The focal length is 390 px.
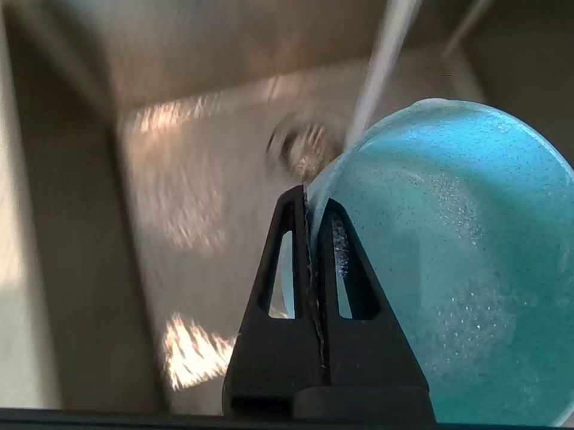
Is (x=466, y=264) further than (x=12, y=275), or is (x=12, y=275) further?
(x=12, y=275)

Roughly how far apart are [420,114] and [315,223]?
56mm

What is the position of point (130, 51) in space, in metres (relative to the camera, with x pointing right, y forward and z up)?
(-0.157, 0.379, 0.164)

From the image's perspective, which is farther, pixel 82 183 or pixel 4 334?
pixel 82 183

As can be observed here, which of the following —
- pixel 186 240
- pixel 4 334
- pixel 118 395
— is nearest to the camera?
pixel 4 334

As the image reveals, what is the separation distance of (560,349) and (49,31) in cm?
41.7

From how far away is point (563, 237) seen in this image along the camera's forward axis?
0.146 meters

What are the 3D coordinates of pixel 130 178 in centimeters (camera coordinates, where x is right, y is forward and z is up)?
(-18.6, 44.9, 4.3)

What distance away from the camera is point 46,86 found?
0.331 m

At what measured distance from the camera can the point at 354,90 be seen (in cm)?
51.0

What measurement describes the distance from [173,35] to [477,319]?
36.1 centimetres

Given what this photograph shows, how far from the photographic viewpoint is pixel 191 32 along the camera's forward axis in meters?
0.379

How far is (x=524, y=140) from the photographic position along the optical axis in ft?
0.461

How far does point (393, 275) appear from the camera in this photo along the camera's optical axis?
0.164 meters

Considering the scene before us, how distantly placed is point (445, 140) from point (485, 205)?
0.114 feet

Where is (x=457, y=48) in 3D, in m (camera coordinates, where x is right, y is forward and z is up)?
(0.209, 0.487, 0.206)

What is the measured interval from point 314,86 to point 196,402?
0.398 meters

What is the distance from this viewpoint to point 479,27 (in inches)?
17.85

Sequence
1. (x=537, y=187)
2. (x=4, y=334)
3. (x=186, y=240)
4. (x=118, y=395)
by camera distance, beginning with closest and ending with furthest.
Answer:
(x=537, y=187)
(x=4, y=334)
(x=118, y=395)
(x=186, y=240)

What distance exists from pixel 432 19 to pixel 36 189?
441mm

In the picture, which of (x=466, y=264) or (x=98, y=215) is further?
(x=98, y=215)

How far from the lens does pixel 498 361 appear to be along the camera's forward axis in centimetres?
14.9

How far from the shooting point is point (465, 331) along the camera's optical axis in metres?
0.159
